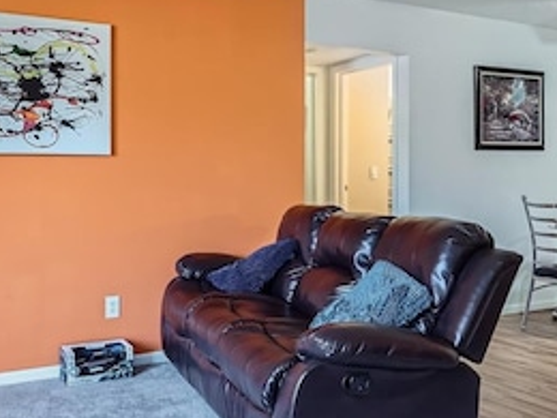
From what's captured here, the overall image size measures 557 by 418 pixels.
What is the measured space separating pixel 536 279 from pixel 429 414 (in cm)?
370

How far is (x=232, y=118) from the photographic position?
4.20 meters

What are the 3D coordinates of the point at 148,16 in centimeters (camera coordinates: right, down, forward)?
(-78, -116, 389)

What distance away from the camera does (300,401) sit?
2.12 meters

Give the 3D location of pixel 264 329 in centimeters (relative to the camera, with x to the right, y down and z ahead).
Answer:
(-6, 50, 278)

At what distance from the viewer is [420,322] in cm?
250

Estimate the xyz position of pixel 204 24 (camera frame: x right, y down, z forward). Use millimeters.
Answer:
(-467, -1158, 4075)

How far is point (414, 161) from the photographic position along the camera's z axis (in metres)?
5.06

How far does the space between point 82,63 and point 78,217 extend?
2.86 ft

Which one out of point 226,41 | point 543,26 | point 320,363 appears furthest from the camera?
point 543,26

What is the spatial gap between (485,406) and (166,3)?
9.41 ft

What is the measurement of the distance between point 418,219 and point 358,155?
3.29 meters

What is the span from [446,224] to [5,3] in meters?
2.57

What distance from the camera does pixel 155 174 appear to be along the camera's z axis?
156 inches

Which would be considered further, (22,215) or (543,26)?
(543,26)

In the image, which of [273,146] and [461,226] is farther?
[273,146]

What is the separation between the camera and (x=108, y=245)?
383cm

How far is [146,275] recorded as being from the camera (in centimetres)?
395

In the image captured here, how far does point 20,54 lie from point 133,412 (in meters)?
1.96

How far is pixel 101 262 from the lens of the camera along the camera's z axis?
3.81 m

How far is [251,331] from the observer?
8.96 feet

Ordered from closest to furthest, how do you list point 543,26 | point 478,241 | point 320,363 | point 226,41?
1. point 320,363
2. point 478,241
3. point 226,41
4. point 543,26

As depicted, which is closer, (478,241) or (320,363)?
(320,363)
